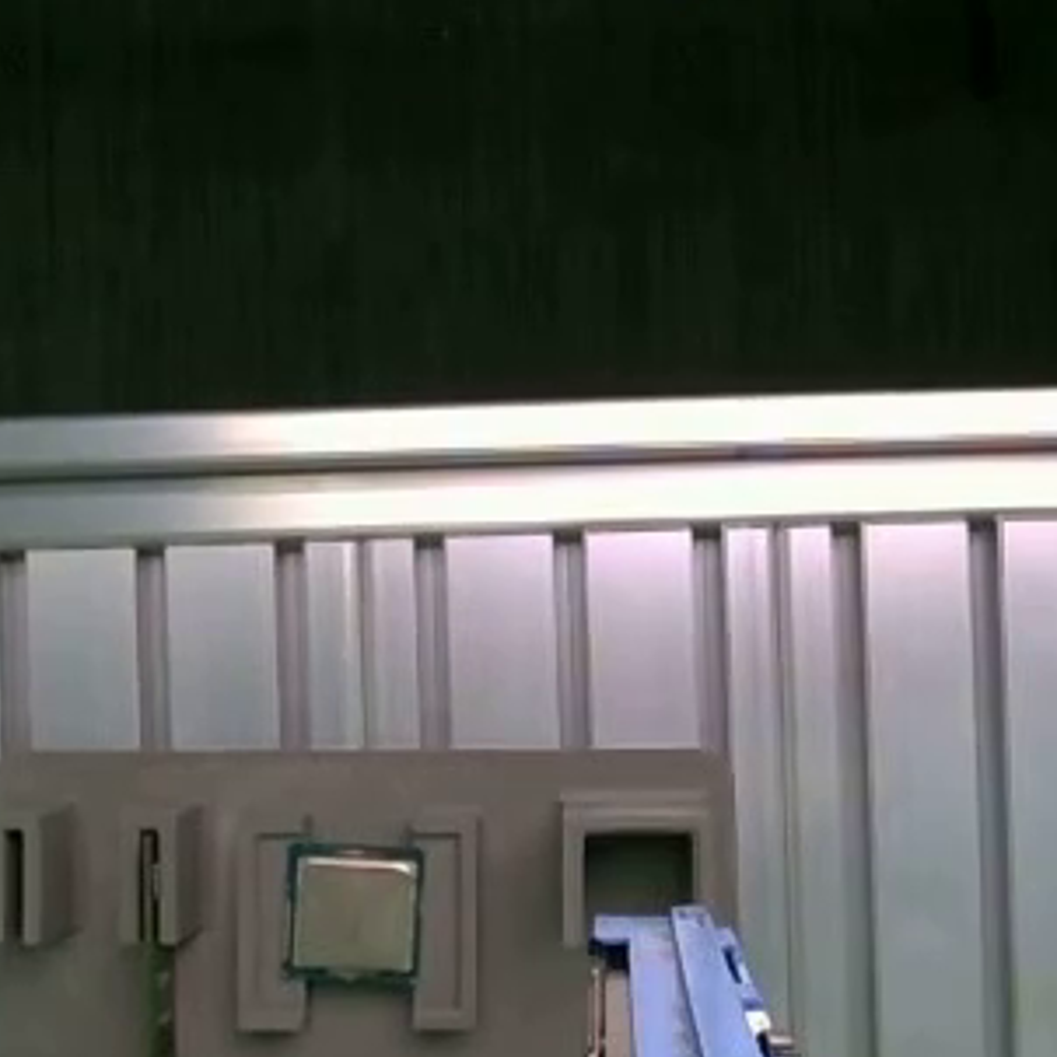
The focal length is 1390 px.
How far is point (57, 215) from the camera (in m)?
1.192
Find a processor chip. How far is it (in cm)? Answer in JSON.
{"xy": [355, 897], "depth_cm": 37.2}
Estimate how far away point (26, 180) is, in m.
1.191
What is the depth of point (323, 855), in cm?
37.3
